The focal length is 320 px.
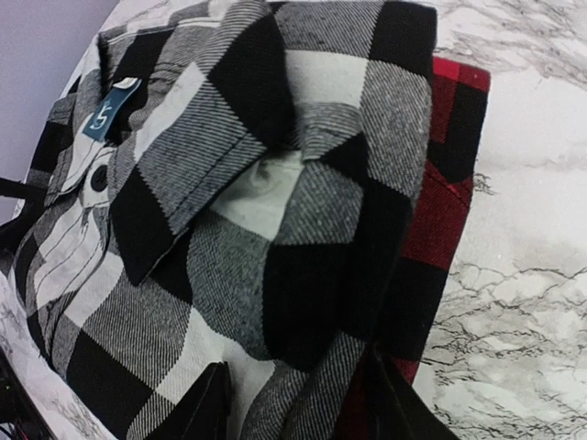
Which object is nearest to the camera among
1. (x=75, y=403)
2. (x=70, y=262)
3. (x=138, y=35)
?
(x=70, y=262)

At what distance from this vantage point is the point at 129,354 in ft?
0.302

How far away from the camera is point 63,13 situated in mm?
362

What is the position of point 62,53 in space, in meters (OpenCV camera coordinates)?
(-0.374, -0.275, 0.389)

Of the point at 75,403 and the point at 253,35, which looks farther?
the point at 75,403

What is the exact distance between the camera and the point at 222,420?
3.14 inches

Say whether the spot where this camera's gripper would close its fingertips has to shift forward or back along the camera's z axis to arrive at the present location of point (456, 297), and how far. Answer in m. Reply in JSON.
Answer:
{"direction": "forward", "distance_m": 0.055}

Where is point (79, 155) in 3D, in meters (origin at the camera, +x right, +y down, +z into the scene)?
(-0.102, -0.031, 0.131)

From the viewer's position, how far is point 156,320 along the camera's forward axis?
0.095 metres

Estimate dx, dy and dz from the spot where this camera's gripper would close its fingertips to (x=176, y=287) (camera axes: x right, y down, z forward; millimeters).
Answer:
(-36, -30, 2)

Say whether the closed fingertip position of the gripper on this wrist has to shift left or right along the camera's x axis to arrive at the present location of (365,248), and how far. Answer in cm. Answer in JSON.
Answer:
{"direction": "right", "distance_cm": 1.9}

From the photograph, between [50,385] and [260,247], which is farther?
[50,385]

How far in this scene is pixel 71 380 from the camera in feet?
0.312

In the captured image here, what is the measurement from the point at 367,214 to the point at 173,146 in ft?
0.197

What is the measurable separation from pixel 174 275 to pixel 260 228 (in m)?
0.038

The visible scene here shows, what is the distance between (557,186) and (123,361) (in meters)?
0.230

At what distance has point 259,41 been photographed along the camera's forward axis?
8.2 centimetres

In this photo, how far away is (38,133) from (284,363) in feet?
1.788

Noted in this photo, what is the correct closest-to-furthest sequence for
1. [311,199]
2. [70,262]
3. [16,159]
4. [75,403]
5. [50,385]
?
1. [311,199]
2. [70,262]
3. [75,403]
4. [50,385]
5. [16,159]

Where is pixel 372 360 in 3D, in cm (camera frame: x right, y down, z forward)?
(2.7, 4.4, 8.7)

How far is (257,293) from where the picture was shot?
75mm

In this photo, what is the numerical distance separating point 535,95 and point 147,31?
9.32 inches

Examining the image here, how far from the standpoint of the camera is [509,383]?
125mm

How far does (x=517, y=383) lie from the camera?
0.402ft

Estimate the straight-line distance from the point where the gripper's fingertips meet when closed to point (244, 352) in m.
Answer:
0.023

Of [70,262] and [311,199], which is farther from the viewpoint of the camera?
[70,262]
